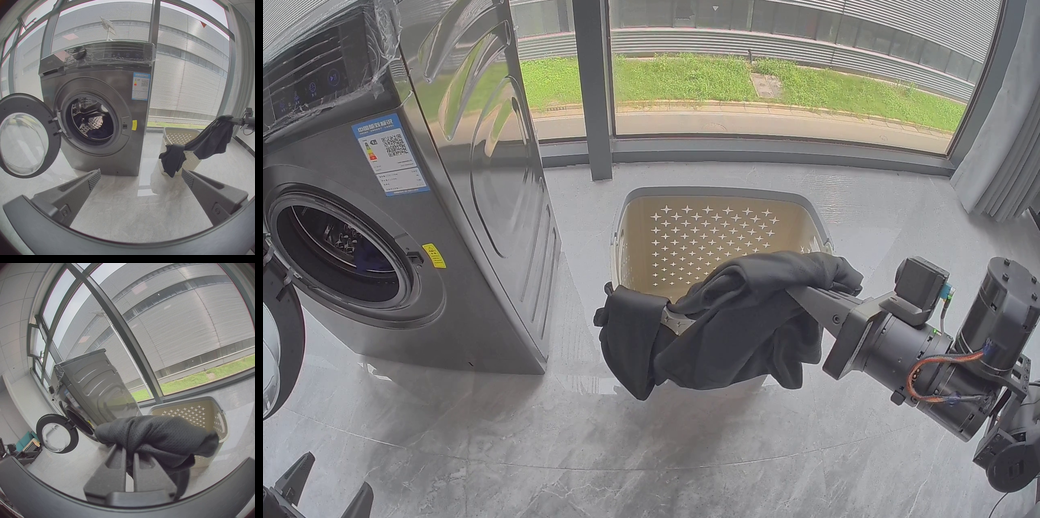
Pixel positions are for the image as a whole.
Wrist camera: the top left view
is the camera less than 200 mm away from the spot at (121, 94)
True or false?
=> false
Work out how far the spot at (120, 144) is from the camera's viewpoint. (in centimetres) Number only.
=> 48.0
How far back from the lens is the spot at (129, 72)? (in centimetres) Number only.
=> 29.6
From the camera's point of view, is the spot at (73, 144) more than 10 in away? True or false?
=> true
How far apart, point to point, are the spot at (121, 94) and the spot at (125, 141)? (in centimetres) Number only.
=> 24.0
